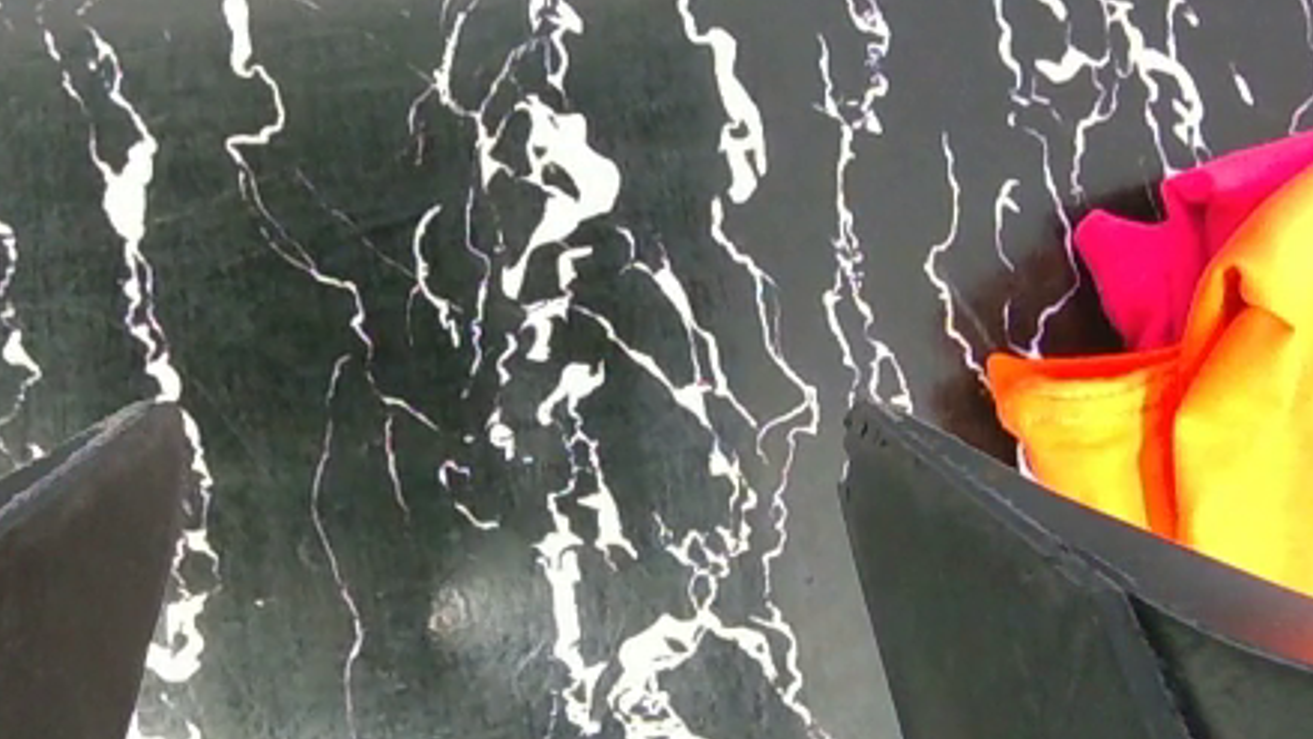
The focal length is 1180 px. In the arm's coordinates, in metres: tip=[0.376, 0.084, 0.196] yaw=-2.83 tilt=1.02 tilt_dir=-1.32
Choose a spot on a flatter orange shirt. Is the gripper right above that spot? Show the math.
Flatter orange shirt: at (1287, 441)
Spot straight below the gripper: (450, 449)
Offset right in the picture ≈ 0.218 m
Offset up in the picture ≈ 0.000 m
Picture right, in the arm's axes = (cos(yaw), sin(yaw)) = (cos(-2.83), sin(-2.83)) = (-0.952, -0.307)
Picture up, in the arm's axes = (-sin(yaw), cos(yaw)) = (0.307, -0.952)
Move = offset right · picture right + offset up · picture up = 0.218 · (-0.952, -0.307) + 0.000 · (0.307, -0.952) = (-0.208, -0.067) m
Target = tip + move = (0.376, 0.084) + (-0.208, -0.067) = (0.168, 0.017) m
Distance to move = √((-0.208)² + (-0.067)²) = 0.219 m
Lined up (within 0.02 m)? 0.219 ≥ 0.02, so no
